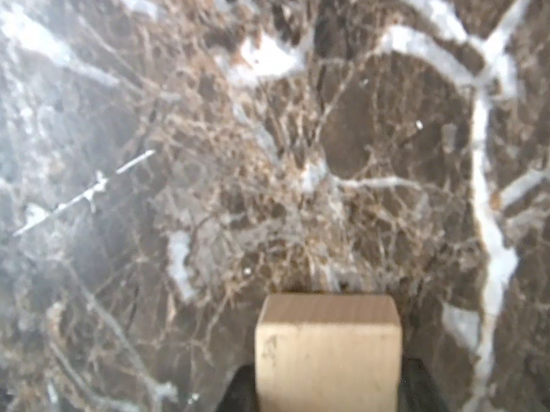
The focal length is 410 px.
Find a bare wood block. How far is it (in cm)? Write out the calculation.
Pixel: (326, 340)
Edges: (260, 406), (396, 406)
Size in the image = 396 − 260 = 136 px
Actual size ≈ 2.8 cm
Distance from the camera = focal length × actual size ÷ size in the image = 410 × 2.8 ÷ 136 = 8.4 cm
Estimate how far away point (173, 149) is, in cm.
8.8
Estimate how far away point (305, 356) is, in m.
0.081
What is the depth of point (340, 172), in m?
0.091
